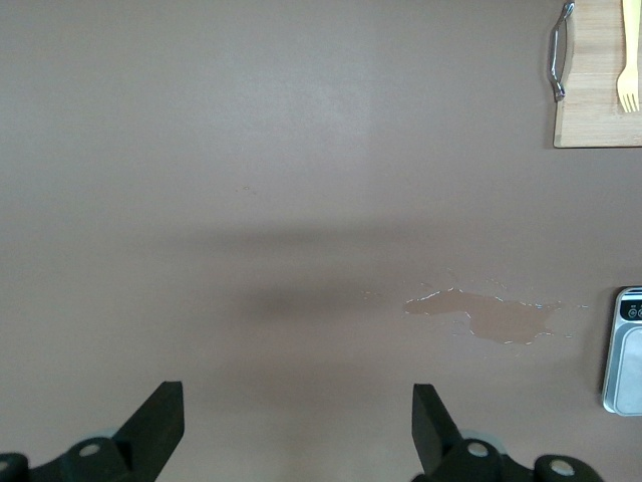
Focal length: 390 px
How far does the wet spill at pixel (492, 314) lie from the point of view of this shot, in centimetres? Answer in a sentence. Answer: From where the picture was taken, the wet spill at pixel (492, 314) is about 57.4 centimetres away.
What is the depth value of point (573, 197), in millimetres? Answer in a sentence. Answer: The camera sees point (573, 197) at a depth of 540 millimetres.
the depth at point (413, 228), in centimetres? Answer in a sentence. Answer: Measured from the camera, point (413, 228) is 54.1 centimetres away.
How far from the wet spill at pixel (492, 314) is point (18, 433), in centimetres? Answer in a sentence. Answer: The estimated distance from the wet spill at pixel (492, 314) to point (18, 433) is 73.5 centimetres.
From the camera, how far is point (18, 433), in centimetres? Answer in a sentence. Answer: Relative to the camera, point (18, 433) sits at a depth of 58.6 centimetres.
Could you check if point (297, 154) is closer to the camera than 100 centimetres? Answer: yes
